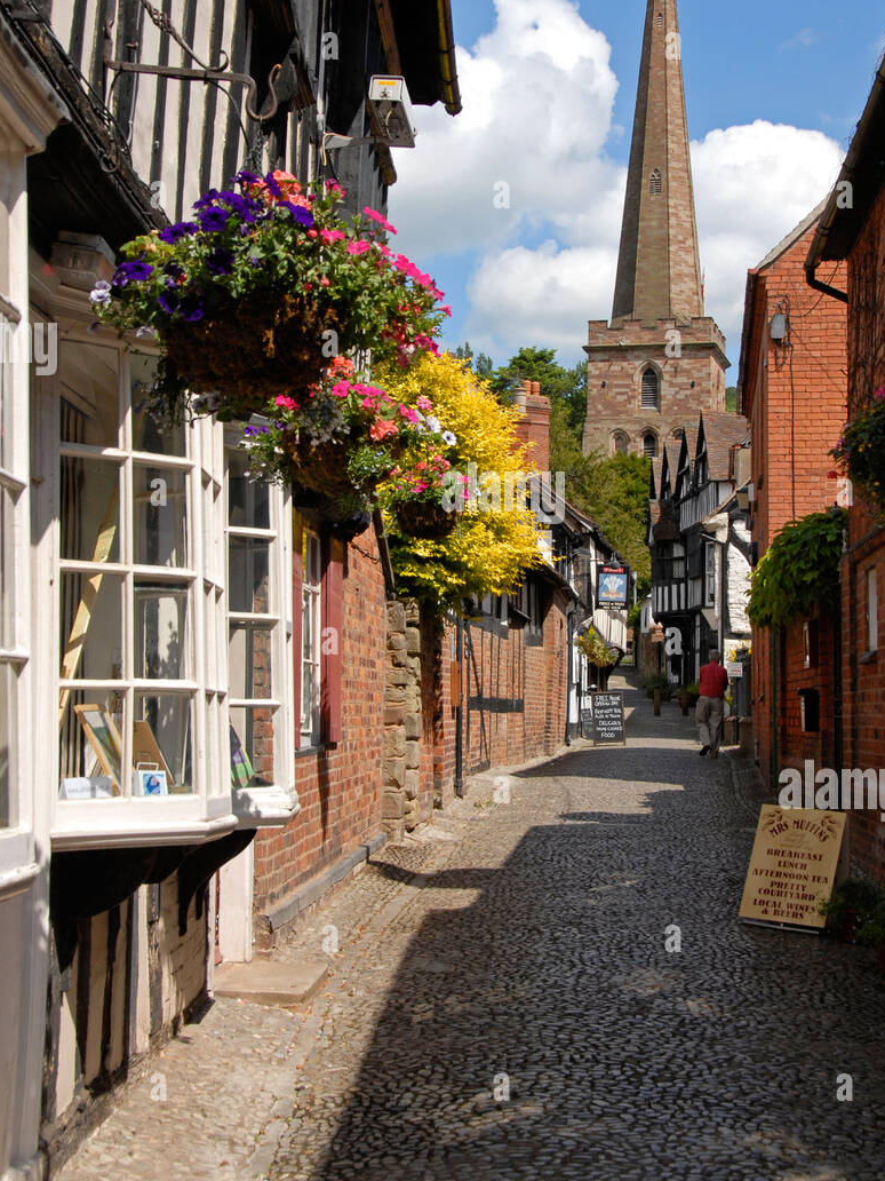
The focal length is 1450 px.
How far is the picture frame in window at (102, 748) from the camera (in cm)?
475.8
